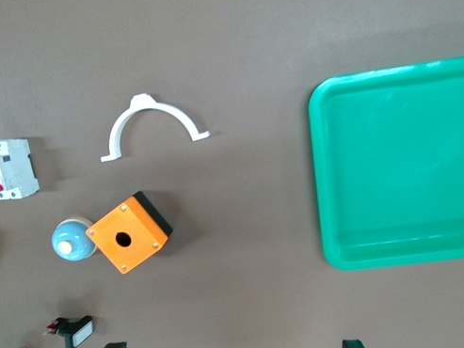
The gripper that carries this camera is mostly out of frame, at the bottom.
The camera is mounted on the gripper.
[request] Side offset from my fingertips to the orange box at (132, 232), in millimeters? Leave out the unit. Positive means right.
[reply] -152
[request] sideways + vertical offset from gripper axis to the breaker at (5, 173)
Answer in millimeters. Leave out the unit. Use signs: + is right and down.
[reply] -312, -78
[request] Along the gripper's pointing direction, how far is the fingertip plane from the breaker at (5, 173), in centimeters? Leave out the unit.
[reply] 31.3
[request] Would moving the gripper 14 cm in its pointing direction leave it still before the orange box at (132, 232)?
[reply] yes
